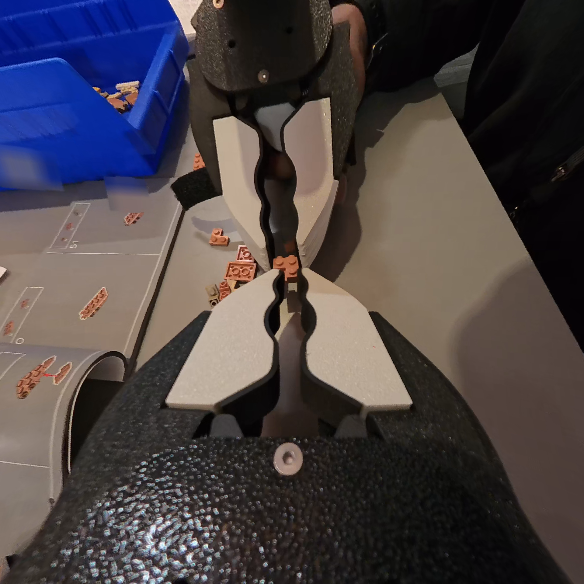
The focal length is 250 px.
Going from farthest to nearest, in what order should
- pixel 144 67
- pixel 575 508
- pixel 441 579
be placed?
pixel 144 67
pixel 575 508
pixel 441 579

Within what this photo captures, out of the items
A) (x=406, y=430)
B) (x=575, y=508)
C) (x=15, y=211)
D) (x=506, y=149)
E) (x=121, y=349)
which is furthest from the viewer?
(x=15, y=211)

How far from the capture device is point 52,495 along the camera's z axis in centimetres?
13.3

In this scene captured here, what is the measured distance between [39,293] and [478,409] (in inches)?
13.25

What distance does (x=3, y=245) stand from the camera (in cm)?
24.2

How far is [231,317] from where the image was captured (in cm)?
9.1

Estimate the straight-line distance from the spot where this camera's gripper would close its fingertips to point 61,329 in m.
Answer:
0.188

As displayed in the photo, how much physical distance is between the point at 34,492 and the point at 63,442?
35mm

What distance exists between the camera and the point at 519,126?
0.602ft

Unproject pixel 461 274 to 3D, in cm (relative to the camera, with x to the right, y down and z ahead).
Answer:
(12.2, -1.3, 17.7)

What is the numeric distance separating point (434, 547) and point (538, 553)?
0.063 ft

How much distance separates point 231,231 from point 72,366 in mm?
143

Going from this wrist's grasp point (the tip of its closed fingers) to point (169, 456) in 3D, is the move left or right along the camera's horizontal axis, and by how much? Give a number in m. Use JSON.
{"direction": "left", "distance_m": 0.024}

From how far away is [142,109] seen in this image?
0.220 meters

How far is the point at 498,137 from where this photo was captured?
20.4cm

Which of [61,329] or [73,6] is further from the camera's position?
[73,6]

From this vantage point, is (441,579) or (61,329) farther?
(61,329)

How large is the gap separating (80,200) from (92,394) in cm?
20.2

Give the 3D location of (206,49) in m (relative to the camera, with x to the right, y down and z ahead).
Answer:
(-0.045, -0.129, 0.130)

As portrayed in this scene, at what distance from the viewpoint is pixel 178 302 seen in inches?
7.64

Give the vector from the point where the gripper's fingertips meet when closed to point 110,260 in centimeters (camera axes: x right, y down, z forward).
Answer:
(-15.8, -1.7, 7.2)

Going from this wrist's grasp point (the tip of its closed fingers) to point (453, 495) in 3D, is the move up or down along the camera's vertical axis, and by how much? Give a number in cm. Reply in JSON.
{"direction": "down", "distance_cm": 4.8}

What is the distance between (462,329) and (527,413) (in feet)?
0.176

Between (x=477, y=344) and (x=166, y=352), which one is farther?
(x=477, y=344)

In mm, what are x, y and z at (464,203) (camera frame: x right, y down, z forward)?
(141, -72, 201)

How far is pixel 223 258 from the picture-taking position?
0.677ft

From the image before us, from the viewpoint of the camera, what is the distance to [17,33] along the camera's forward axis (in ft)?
0.976
